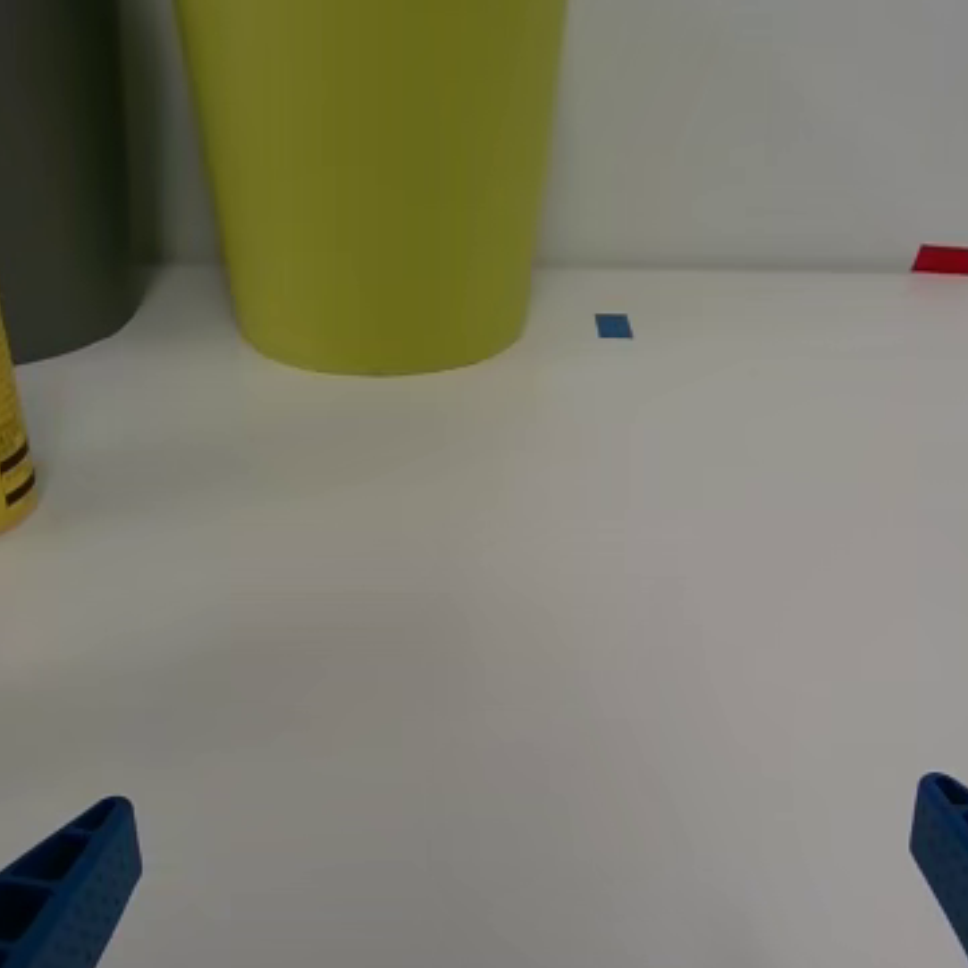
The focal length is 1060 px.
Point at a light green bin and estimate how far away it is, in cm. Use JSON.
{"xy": [371, 76], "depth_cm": 44.2}
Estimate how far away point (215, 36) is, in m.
0.448
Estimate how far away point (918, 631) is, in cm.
36.2
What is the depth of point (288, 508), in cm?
41.3
